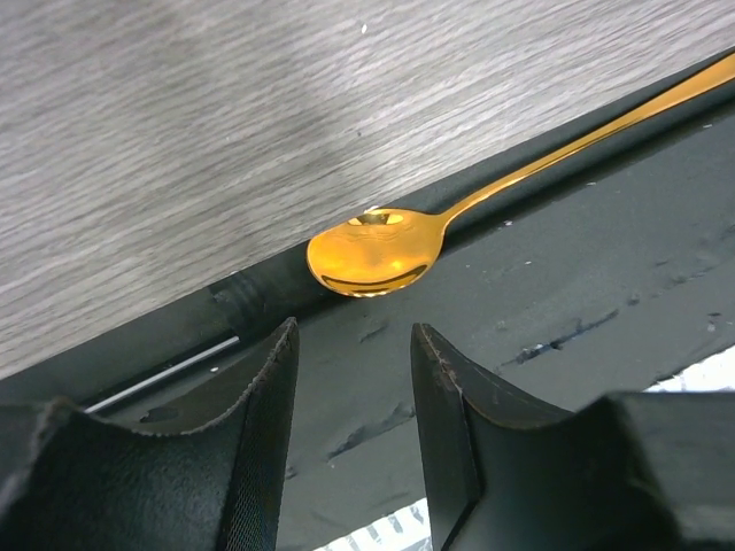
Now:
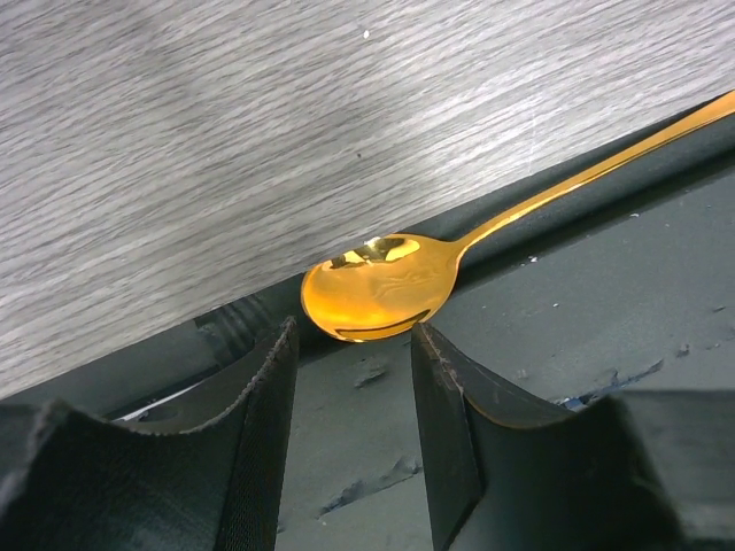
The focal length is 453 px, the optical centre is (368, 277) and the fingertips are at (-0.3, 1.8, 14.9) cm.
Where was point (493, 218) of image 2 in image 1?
[473, 193]
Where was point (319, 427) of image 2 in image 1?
[327, 379]
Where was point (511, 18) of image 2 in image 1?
[485, 16]
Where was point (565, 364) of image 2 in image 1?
[537, 314]
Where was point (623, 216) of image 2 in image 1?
[581, 184]
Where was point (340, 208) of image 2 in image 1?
[343, 180]
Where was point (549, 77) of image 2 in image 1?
[518, 66]
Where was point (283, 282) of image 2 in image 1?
[294, 248]
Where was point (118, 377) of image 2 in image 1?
[137, 344]
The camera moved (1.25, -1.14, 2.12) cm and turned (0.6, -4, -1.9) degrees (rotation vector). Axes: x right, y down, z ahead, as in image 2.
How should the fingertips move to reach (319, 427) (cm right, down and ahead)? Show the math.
In image 1: (327, 379)
Lens distortion: small
Without the rotation = (327, 379) rotated by (-0.6, 4, 1.9) degrees = (355, 383)
Disparity in y = 383 - 427 = -44 px
Pixels from centre = 383 - 277 = 106 px
Depth = (focal length * move down - pixels from centre * move ahead) / disparity = (453 * (-1.14) - 106 * 2.12) / (-44) = (-516.42 - 224.72) / (-44) = -741.14 / (-44) = 16.8 cm
Right of the camera = (x - centre x) * depth / focal length = (319 - 368) * 16.8 / 453 = -1.8 cm
Down from the camera = (y - centre y) * depth / focal length = (427 - 277) * 16.8 / 453 = 5.6 cm
From the fingertips = (right, down, depth) - fingertips = (-1.8, 5.6, 16.8) - (-0.3, 1.8, 14.9) = (-1.5, 3.8, 1.9) cm
Between the fingers? no
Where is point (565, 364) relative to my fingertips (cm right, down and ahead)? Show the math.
In image 1: (537, 314)
Lens distortion: small
Without the rotation = (537, 314) rotated by (-0.6, 4, 1.9) degrees = (573, 326)
Disparity in y = 326 - 364 = -38 px
Pixels from centre = 326 - 277 = 49 px
Depth = (focal length * move down - pixels from centre * move ahead) / disparity = (453 * (-1.14) - 49 * 2.12) / (-38) = (-516.42 - 103.88) / (-38) = -620.3 / (-38) = 16.3 cm
Right of the camera = (x - centre x) * depth / focal length = (565 - 368) * 16.3 / 453 = 7.1 cm
Down from the camera = (y - centre y) * depth / focal length = (364 - 277) * 16.3 / 453 = 3.1 cm
From the fingertips = (right, down, depth) - fingertips = (7.1, 3.1, 16.3) - (-0.3, 1.8, 14.9) = (7.4, 1.3, 1.4) cm
Between the fingers? no
